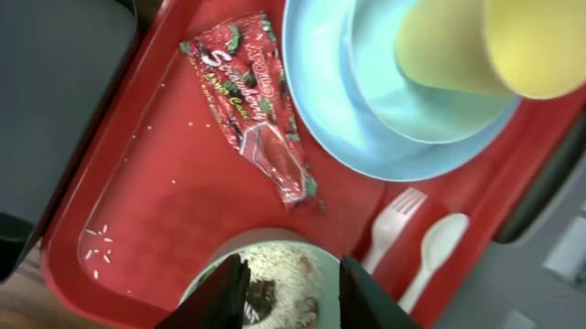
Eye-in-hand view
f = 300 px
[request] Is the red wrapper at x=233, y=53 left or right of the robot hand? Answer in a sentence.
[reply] From the hand's current position, the red wrapper is to the left.
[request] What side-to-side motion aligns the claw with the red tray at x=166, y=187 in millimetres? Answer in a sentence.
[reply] Relative to the jaws, the side-to-side position of the red tray is 86 millimeters left.
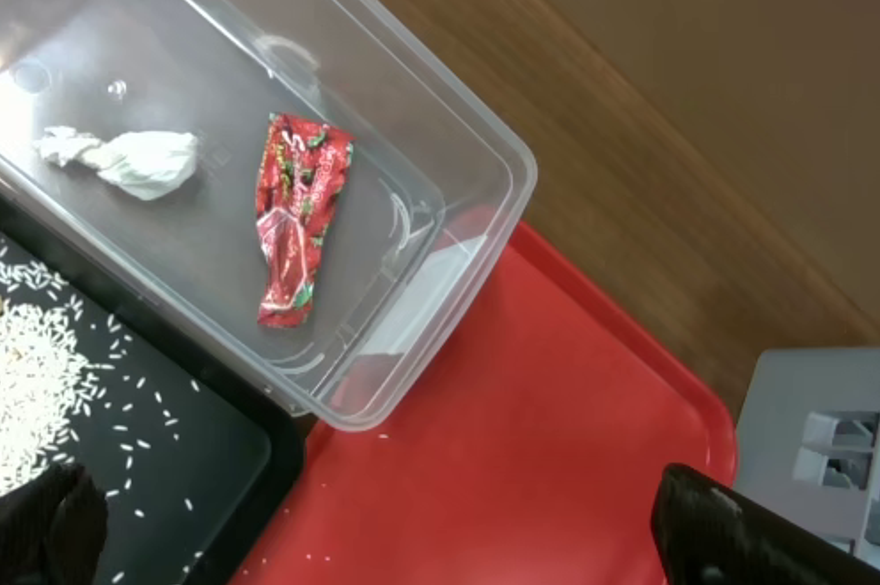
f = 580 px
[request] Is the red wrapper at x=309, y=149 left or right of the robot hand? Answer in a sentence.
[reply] From the hand's current position, the red wrapper is to the left.
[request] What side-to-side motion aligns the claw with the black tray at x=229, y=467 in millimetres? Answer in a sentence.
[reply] Relative to the jaws, the side-to-side position of the black tray is 82 millimeters left.
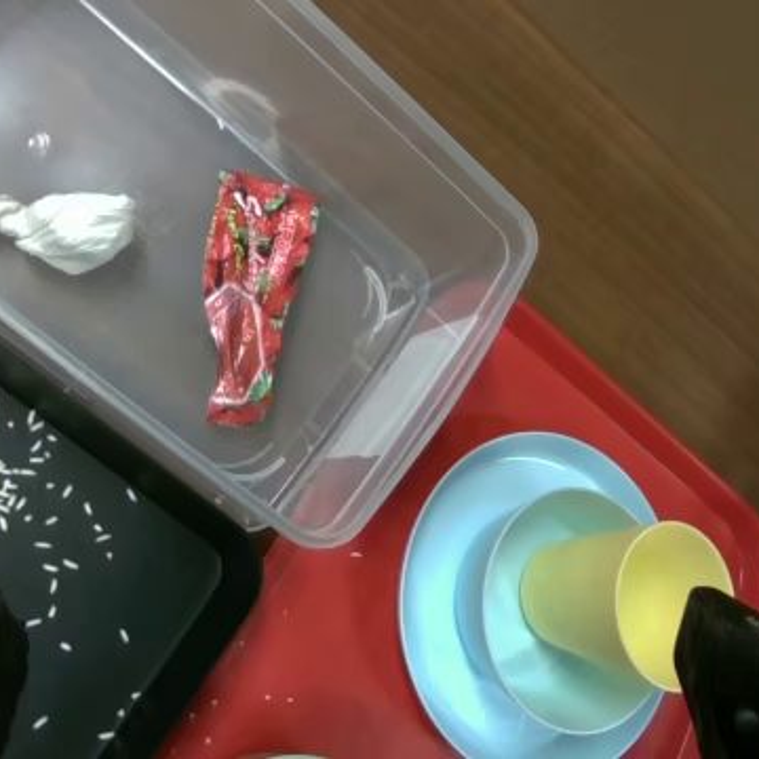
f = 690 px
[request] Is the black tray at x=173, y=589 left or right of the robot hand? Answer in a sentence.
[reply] From the hand's current position, the black tray at x=173, y=589 is to the left.
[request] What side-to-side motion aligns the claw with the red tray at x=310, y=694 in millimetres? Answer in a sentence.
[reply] Relative to the jaws, the side-to-side position of the red tray at x=310, y=694 is 20 millimeters left.
